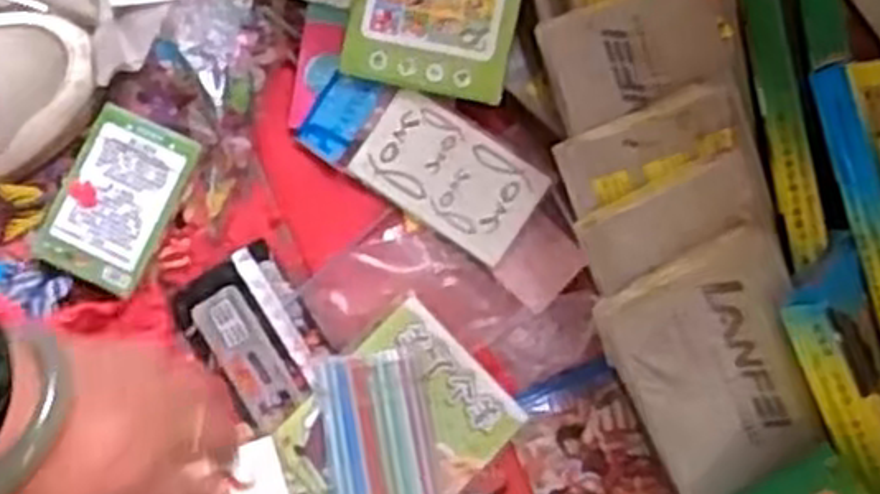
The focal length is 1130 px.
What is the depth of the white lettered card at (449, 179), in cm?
61.7
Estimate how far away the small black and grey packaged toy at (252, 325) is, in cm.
60.1
